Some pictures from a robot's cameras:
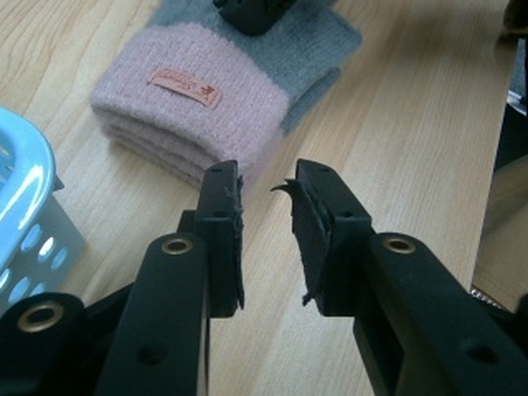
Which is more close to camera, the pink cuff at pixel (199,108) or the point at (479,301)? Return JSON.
{"estimate": "point at (479,301)"}
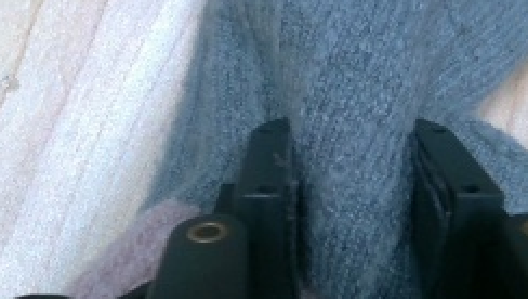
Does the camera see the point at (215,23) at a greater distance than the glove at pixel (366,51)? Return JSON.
{"estimate": true}
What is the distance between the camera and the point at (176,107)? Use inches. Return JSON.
{"estimate_in": 4.7}
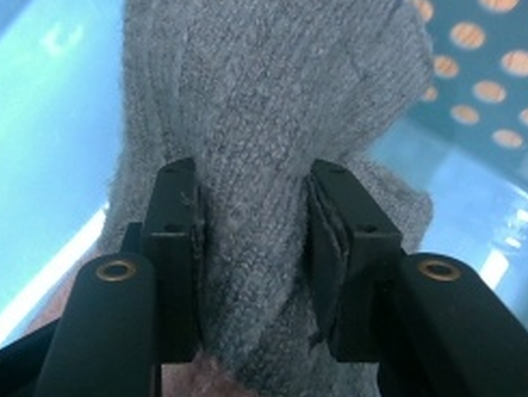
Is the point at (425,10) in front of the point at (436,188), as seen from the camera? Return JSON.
{"estimate": true}
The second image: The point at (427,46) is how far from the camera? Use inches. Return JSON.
{"estimate_in": 3.7}
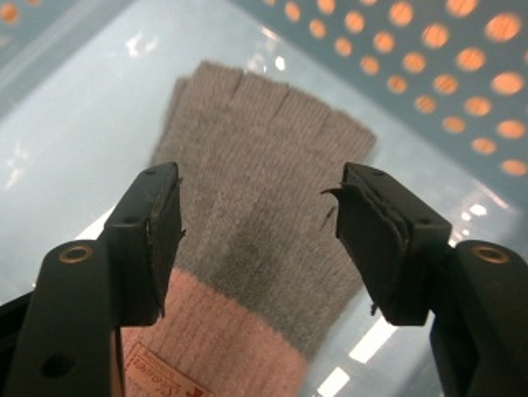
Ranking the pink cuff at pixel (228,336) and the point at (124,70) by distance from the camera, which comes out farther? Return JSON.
{"estimate": "point at (124,70)"}
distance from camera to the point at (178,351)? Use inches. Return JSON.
{"estimate_in": 6.1}
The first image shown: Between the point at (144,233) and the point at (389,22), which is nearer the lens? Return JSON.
{"estimate": "point at (144,233)"}
